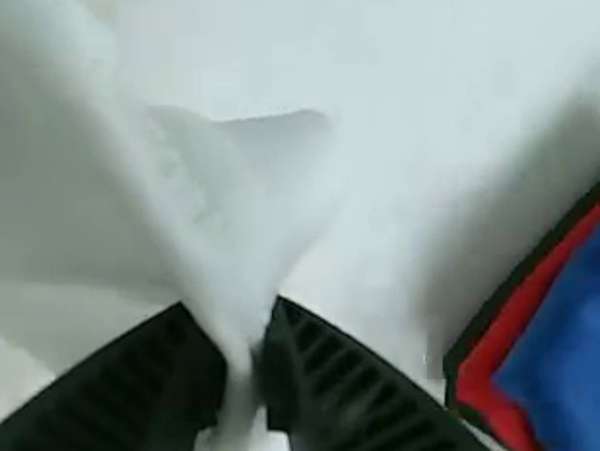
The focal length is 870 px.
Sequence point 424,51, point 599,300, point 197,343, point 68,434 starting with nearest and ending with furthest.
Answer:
point 68,434, point 197,343, point 599,300, point 424,51

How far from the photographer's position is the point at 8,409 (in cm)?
27.1

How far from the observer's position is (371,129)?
29.2 centimetres

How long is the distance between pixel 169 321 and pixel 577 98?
224 mm

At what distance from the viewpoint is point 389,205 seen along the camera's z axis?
0.961 feet

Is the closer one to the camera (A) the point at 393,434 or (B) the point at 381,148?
(A) the point at 393,434

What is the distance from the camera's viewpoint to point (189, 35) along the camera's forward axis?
0.280 meters

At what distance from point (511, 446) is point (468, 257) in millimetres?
65

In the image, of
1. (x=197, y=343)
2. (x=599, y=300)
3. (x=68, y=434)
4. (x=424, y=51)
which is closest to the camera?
(x=68, y=434)

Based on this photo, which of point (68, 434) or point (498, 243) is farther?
point (498, 243)

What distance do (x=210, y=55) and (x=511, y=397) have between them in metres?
0.140

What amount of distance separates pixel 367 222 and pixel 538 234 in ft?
0.199

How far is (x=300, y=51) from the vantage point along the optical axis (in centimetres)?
28.7

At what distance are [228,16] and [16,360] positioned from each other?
0.127 m

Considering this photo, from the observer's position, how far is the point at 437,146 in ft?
0.971

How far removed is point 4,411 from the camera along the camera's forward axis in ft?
0.889

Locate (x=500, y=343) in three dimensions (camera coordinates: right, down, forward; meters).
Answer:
(0.061, 0.036, 0.268)

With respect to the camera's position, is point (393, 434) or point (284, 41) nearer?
point (393, 434)

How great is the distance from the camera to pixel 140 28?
27.8 centimetres

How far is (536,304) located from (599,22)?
0.108m

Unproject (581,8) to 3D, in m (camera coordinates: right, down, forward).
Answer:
(0.099, -0.076, 0.307)

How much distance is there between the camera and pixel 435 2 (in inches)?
11.68

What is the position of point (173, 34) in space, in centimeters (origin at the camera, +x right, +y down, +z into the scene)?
(-4.1, -6.2, 28.0)
